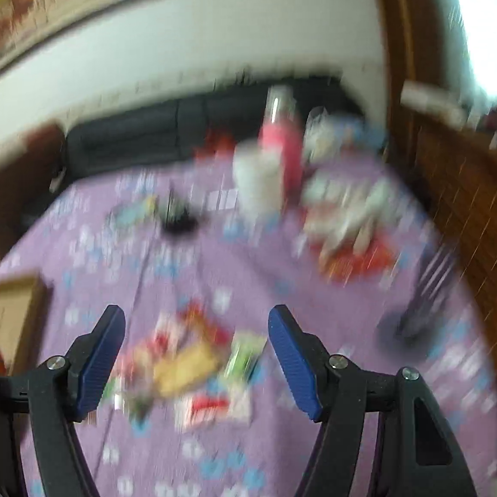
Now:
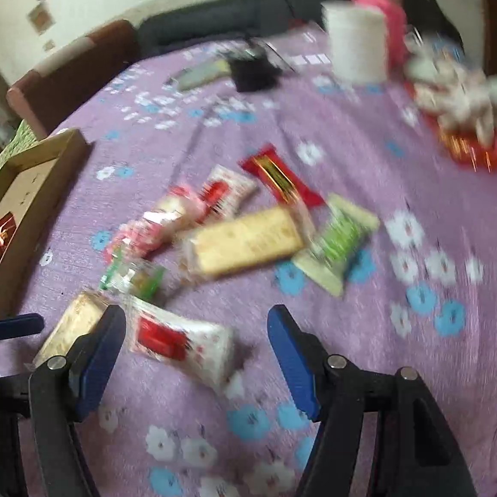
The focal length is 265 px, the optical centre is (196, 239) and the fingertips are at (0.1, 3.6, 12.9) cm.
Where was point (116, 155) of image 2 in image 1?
[76, 301]
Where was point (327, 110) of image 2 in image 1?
[235, 261]
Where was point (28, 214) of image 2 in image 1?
[19, 350]
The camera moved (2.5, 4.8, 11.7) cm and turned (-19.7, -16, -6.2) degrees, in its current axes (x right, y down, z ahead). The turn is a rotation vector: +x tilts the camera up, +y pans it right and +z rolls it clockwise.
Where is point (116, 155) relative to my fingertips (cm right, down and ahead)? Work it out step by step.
Match in image 1: (76, 301)
Lens distortion: too large to triangulate
Depth by eye ~ 31.5 cm
Right of the camera ~ -10.2 cm
Down from the camera ~ -10.6 cm
Offset = (right, down, depth) - fingertips = (-10.2, -10.6, 31.5) - (0.1, 3.6, 12.9) = (-10.3, -14.2, 18.6) cm
Is that point where the fingertips would close? no
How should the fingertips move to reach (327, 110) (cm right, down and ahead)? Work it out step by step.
Match in image 1: (235, 261)
Lens distortion: too large to triangulate
Depth by eye ~ 22.6 cm
Right of the camera ~ 13.6 cm
Down from the camera ~ -13.4 cm
Offset = (right, down, depth) - fingertips = (13.6, -13.4, 22.6) - (0.1, 3.6, 12.9) = (13.5, -17.0, 9.7) cm
Is that point where the fingertips would close? no
